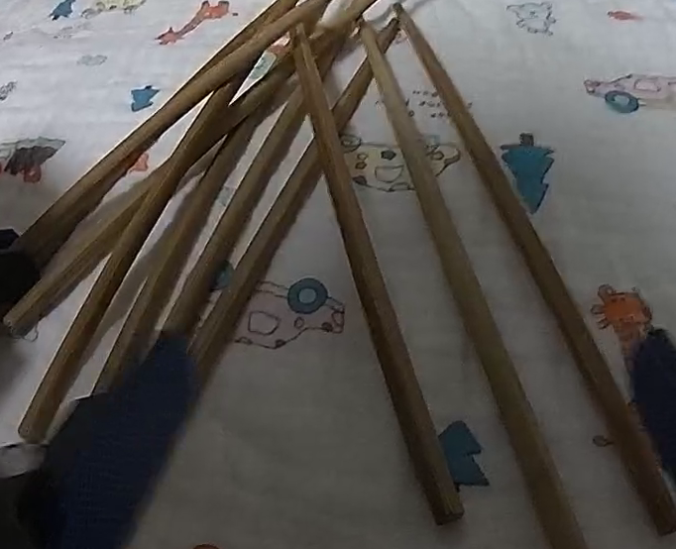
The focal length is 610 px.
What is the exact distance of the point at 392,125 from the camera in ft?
0.701

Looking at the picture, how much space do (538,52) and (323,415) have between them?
168 millimetres

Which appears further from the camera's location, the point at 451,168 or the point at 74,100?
the point at 74,100

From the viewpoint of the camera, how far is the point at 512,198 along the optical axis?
0.180m

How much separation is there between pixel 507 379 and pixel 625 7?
19.3cm

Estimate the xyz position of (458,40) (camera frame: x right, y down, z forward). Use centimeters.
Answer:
(5.0, -9.9, 24.1)

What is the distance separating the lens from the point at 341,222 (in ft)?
0.618

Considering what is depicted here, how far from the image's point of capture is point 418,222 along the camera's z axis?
18.7cm

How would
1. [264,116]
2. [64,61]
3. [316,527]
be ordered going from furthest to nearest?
[64,61] > [264,116] > [316,527]

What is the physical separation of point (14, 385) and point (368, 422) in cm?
11.7

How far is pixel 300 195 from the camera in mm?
204

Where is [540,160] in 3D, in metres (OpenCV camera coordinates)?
(0.067, -0.037, 0.192)

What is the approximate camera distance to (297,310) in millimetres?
177

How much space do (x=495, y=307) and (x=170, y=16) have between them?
0.817ft

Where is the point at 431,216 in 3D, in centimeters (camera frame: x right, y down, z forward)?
(2.8, -1.7, 18.4)

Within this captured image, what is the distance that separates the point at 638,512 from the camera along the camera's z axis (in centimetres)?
12.2

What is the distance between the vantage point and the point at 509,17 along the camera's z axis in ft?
0.804

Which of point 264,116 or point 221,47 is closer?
point 264,116

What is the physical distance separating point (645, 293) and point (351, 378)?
84mm

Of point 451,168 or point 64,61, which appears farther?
point 64,61

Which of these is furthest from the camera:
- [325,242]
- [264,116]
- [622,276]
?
[264,116]

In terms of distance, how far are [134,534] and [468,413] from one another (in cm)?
9.2

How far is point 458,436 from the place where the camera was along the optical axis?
145mm
